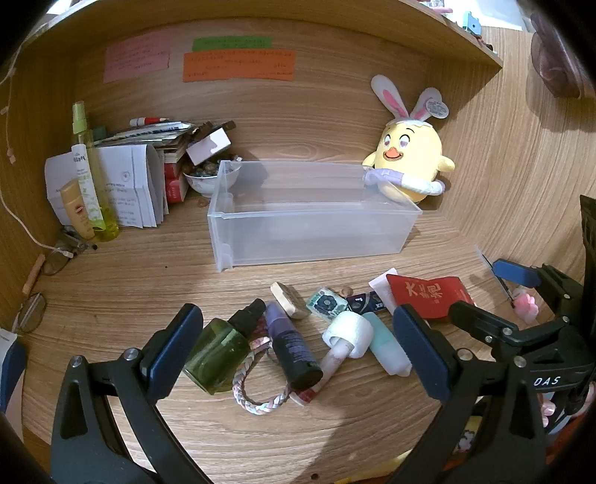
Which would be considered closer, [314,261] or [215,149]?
[314,261]

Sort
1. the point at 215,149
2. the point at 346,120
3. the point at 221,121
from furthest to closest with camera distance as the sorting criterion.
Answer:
the point at 346,120
the point at 221,121
the point at 215,149

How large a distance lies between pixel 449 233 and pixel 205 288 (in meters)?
0.425

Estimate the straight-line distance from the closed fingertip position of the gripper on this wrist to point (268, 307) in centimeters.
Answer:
8.1

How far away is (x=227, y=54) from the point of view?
29.7 cm

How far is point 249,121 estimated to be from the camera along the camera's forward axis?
392 mm

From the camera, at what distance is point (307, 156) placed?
46.7 centimetres

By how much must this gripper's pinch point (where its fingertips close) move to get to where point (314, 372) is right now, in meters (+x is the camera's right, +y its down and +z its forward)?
(0.011, 0.055, 0.008)

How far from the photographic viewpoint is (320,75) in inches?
14.27

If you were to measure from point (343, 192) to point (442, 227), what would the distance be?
214 millimetres

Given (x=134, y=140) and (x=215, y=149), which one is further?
(x=215, y=149)

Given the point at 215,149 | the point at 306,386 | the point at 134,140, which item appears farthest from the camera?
the point at 215,149

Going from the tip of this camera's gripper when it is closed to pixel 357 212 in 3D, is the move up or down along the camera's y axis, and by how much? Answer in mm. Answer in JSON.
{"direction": "up", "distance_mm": 66}

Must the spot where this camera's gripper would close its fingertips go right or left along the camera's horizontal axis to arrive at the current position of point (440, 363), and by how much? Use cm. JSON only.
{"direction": "right", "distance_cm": 5.0}

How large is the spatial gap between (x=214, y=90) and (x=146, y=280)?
344 millimetres

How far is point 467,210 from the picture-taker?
363mm

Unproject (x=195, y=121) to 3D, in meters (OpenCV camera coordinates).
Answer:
(-0.196, -0.228, 0.362)

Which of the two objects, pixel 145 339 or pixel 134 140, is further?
pixel 134 140

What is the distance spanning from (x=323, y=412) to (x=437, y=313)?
5.86 inches

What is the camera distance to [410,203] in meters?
0.287

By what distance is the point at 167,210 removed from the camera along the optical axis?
33.2 centimetres

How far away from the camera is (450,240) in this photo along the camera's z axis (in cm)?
35.6

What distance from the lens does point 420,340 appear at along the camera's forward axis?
77 millimetres

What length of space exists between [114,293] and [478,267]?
53.6cm

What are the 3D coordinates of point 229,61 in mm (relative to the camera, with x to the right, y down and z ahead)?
(-125, -326, 307)

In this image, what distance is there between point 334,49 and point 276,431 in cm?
56.4

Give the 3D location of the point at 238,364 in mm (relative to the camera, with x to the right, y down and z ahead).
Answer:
(-46, 95, 153)
